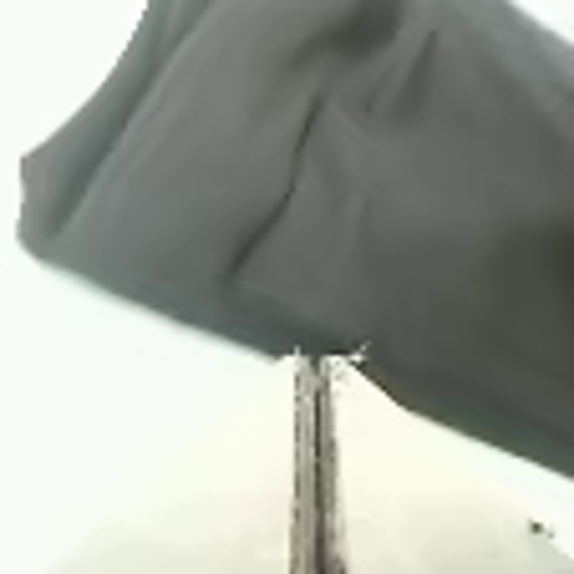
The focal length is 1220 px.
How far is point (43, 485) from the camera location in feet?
1.29

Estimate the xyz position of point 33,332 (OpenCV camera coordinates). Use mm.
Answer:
(-80, 14, 390)

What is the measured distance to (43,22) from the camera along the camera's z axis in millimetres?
389

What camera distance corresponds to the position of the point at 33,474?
1.284 feet

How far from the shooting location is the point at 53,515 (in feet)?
1.29

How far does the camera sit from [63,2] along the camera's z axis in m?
0.39

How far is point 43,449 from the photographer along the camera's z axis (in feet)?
1.29

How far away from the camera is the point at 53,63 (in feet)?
1.28

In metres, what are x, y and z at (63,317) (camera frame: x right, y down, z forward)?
(-0.071, 0.010, 0.394)

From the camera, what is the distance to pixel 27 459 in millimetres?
391

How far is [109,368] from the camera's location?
402 millimetres
